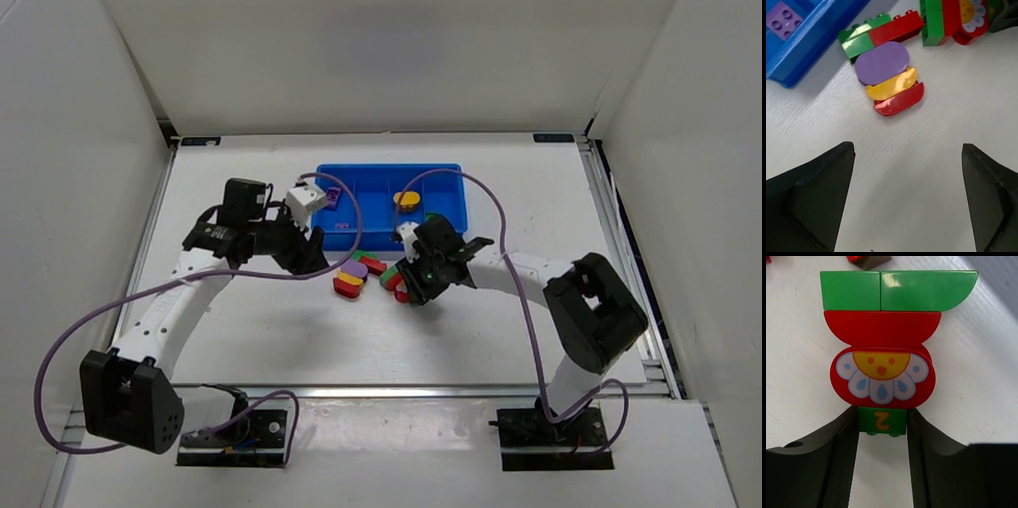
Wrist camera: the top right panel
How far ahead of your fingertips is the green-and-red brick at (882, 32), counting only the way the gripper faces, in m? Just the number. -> 0.18
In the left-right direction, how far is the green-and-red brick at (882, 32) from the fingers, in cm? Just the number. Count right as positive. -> -3
